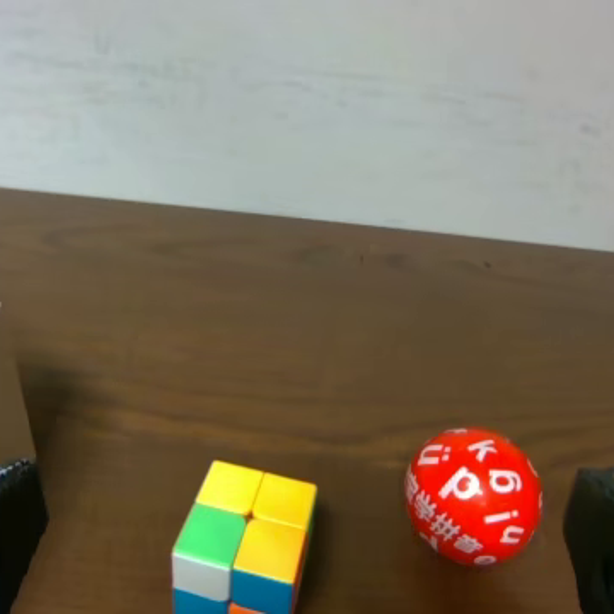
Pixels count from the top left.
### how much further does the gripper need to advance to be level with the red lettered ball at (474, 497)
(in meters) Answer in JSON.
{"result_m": 0.113}

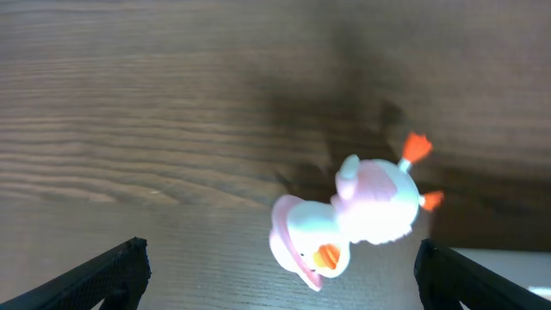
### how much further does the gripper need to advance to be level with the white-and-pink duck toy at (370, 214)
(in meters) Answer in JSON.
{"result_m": 0.071}

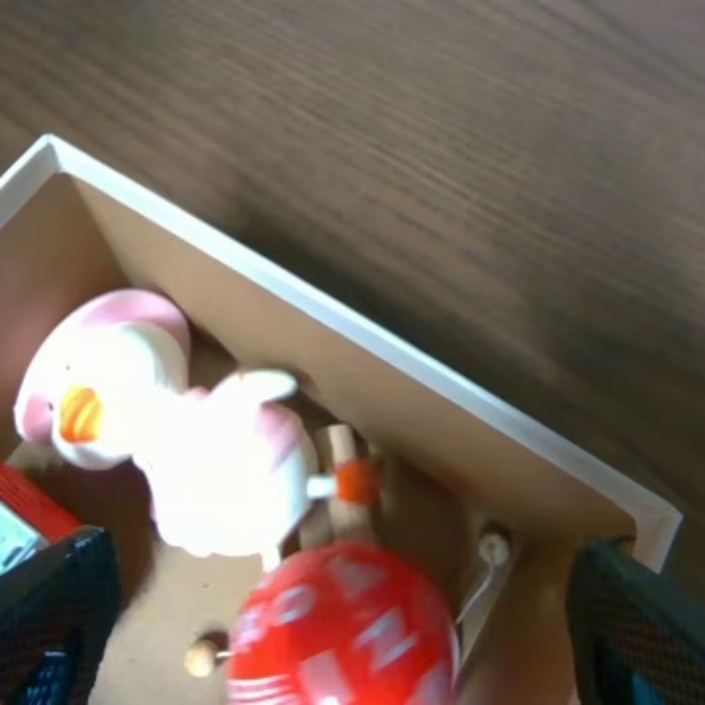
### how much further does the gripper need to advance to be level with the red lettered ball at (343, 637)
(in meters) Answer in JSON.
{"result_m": 0.029}

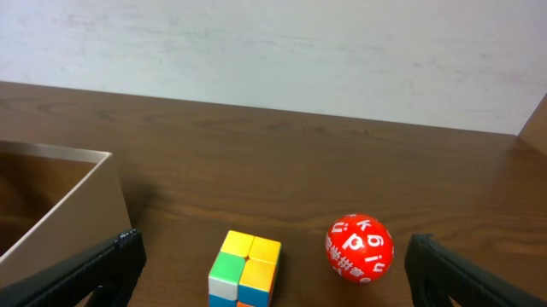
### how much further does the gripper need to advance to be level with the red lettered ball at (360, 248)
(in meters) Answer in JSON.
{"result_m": 0.113}

